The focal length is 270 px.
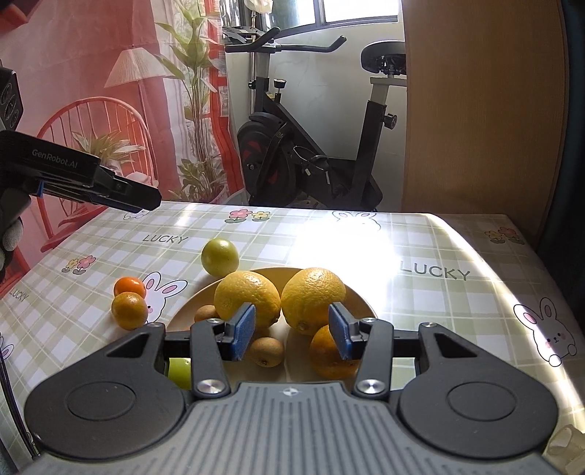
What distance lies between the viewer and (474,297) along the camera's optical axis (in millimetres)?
248

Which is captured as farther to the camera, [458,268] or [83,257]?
[83,257]

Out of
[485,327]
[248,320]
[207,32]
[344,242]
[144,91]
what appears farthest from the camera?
[207,32]

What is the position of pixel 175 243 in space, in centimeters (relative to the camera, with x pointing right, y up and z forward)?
(-18.2, -0.4, 40.4)

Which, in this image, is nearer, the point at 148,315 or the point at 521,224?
the point at 148,315

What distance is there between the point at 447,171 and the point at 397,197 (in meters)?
0.791

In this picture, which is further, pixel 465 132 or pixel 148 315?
pixel 465 132

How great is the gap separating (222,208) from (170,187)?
510mm

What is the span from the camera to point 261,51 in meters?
0.906

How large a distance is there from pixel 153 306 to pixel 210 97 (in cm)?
99.0

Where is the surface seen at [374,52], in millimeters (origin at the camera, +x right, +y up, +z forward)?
(227, 514, 589)

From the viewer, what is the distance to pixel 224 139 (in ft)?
3.760

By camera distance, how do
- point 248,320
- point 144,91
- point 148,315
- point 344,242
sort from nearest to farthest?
point 248,320 < point 148,315 < point 344,242 < point 144,91

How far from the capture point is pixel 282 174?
1230 mm

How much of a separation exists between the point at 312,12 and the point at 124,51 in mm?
1047

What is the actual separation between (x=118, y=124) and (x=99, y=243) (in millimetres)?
440

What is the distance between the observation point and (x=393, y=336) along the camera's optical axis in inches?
3.29

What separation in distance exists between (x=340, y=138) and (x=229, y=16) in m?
1.050

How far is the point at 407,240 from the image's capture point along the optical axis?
35.5 cm

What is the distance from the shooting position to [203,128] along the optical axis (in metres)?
1.001

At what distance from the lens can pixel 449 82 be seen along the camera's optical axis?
0.352 m

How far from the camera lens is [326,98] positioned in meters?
1.207

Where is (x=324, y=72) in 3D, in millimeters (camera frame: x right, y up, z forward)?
(164, 818, 1132)
